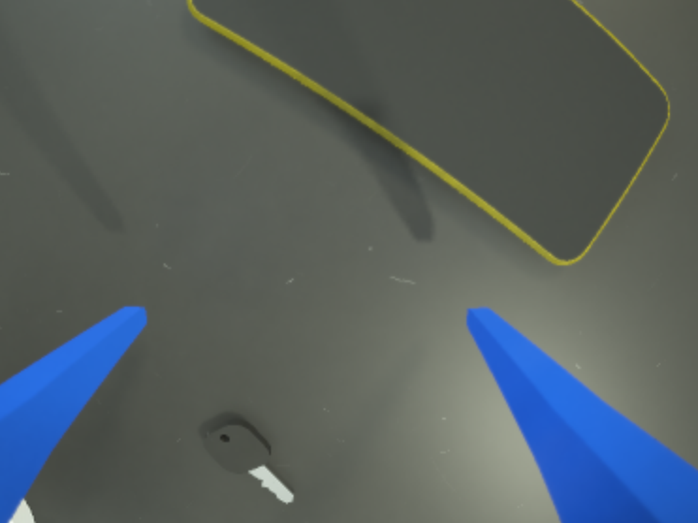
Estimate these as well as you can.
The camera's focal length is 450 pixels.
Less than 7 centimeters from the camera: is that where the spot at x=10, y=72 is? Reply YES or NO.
NO
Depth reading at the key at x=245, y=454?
As far as I can tell, the key at x=245, y=454 is 16.0 centimeters from the camera.
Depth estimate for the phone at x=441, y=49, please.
From where the picture was taken, the phone at x=441, y=49 is about 11.4 centimeters away.
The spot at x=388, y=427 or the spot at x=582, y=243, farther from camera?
Measured from the camera, the farther of the spot at x=388, y=427 and the spot at x=582, y=243 is the spot at x=388, y=427.
